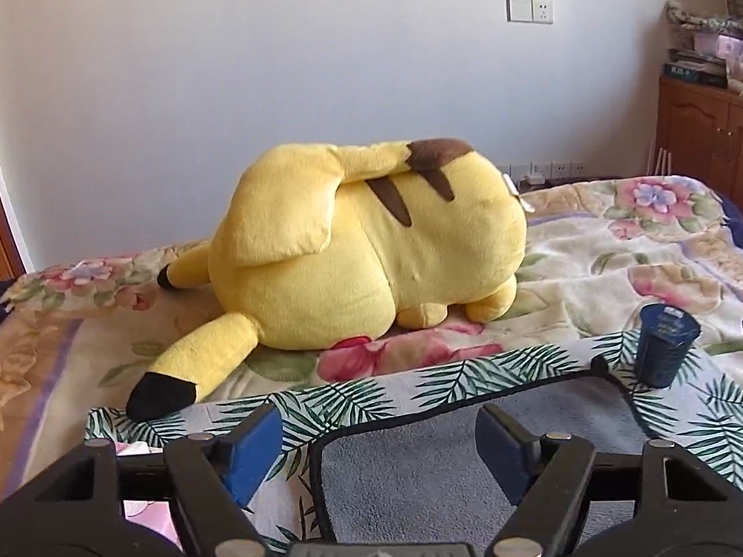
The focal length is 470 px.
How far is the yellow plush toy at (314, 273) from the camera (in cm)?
51.4
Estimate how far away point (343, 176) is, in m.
0.491
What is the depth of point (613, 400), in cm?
38.8
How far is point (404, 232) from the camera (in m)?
0.514
